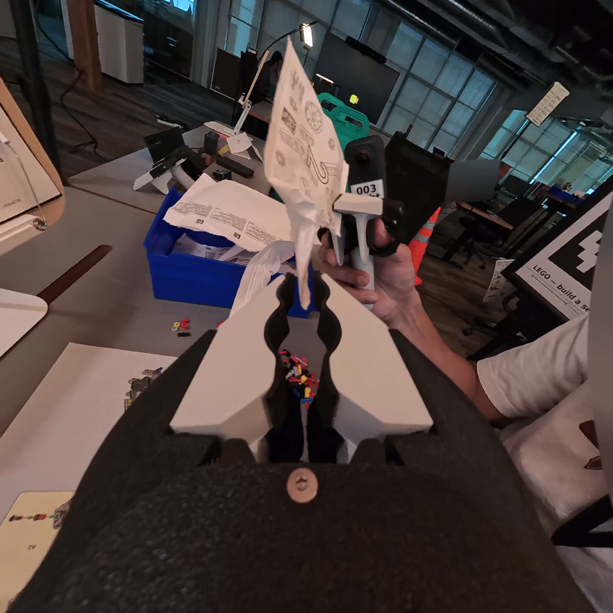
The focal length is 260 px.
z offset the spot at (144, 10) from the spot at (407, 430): 4396 millimeters
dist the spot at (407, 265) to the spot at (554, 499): 329 millimeters
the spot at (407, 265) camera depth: 299 millimeters
